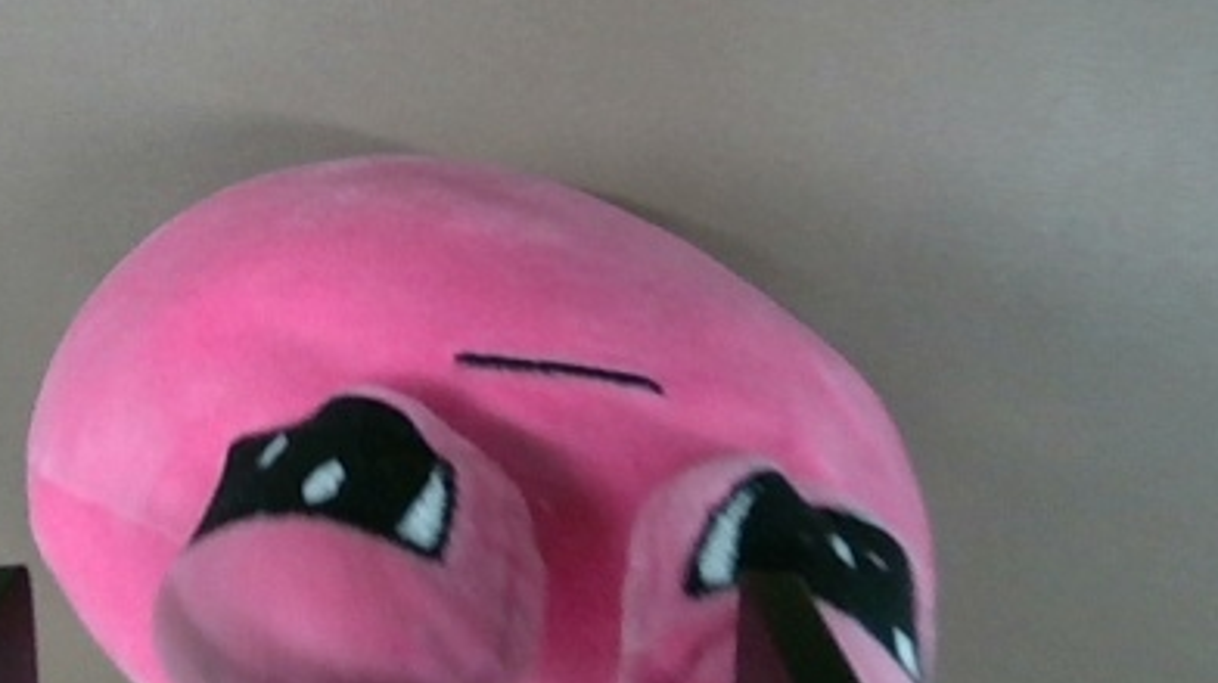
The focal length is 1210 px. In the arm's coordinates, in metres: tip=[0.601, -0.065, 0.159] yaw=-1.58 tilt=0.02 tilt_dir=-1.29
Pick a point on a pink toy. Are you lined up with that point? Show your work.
Pink toy: pixel (421, 451)
Spot straight below the gripper: (384, 642)
Gap right in the image ≈ 0.005 m
Gap up in the image ≈ 0.024 m
Image right, in the arm's axes = (cos(yaw), sin(yaw)) = (cos(-1.58), sin(-1.58)) = (-0.009, -1.000)
Image up, in the arm's axes = (-sin(yaw), cos(yaw)) = (1.000, -0.009)
Move = gap right · image right + gap up · image up = 0.005 · (-0.009, -1.000) + 0.024 · (1.000, -0.009) = (0.024, -0.005) m
New position = tip + move = (0.601, -0.065) + (0.024, -0.005) = (0.625, -0.070) m
Length of the move = √(0.024² + (-0.005)²) = 0.025 m
Lined up (within 0.02 m)? 0.025 ≥ 0.02, so no
